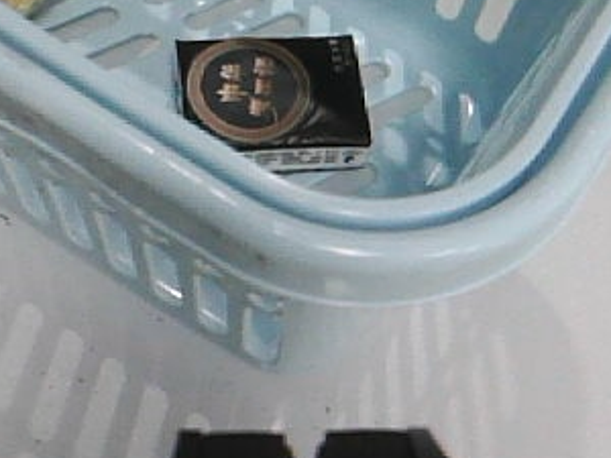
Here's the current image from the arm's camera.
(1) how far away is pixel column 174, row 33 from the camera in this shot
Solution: 43.3 cm
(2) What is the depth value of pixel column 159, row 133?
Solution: 20.3 cm
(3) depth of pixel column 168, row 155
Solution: 20.0 cm
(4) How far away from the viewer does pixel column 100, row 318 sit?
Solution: 37.9 cm
